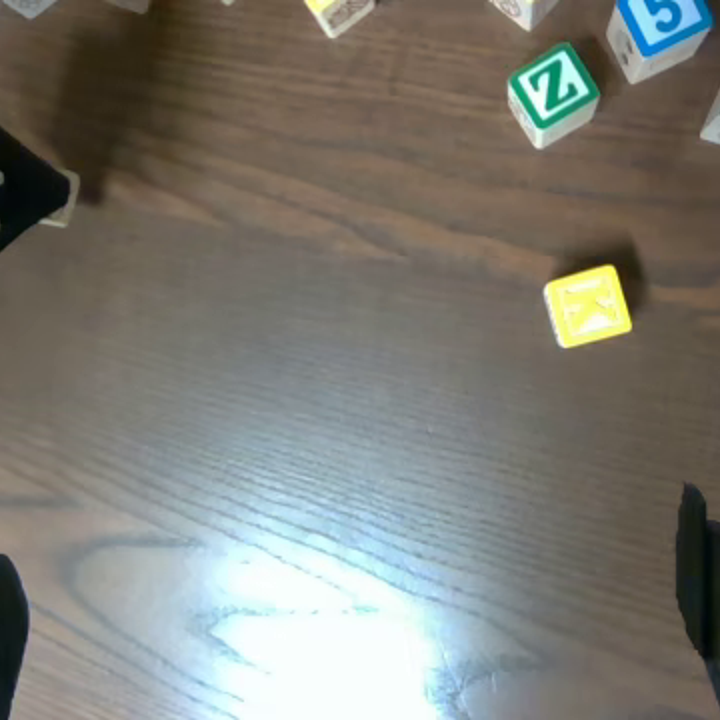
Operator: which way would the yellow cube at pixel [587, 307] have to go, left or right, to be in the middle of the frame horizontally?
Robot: Left.
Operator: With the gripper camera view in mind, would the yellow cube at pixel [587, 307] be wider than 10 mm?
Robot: Yes.
